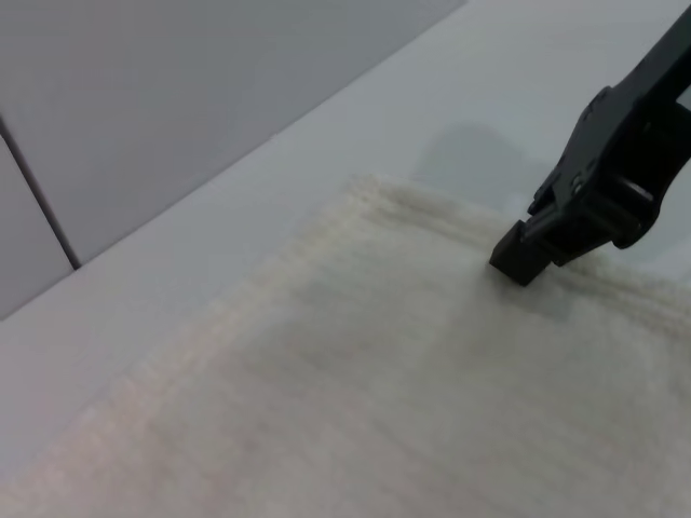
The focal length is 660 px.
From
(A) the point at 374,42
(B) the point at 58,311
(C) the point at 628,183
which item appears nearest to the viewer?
(C) the point at 628,183

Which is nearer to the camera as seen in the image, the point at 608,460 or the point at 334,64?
the point at 608,460

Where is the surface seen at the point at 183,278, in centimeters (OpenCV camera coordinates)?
(-8.0, 0.9, 33.9)

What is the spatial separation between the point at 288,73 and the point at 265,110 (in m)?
0.03

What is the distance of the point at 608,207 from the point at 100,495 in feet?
0.71

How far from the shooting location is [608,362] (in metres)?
0.27

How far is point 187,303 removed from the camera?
32.4 centimetres

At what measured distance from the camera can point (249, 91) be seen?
1.299 feet

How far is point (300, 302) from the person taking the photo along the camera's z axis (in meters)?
0.31

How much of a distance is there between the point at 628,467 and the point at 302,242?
18.5 cm

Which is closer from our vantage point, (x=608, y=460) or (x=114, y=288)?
(x=608, y=460)

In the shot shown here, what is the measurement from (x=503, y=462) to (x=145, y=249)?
220 millimetres

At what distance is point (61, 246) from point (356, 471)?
0.20m

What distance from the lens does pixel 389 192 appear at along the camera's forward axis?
366mm

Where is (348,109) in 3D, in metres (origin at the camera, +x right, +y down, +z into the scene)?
(0.007, -0.103, 0.442)

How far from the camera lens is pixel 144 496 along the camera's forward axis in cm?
24.9

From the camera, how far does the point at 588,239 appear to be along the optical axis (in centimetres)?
25.7

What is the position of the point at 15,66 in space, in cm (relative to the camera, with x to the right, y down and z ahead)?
(-14.0, -8.5, 28.8)

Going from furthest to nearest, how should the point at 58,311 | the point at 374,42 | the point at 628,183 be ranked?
the point at 374,42
the point at 58,311
the point at 628,183

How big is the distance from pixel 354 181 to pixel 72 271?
0.532ft

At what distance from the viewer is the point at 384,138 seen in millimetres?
410

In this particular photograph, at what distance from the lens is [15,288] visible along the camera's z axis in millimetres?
333

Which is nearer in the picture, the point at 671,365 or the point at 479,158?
the point at 671,365
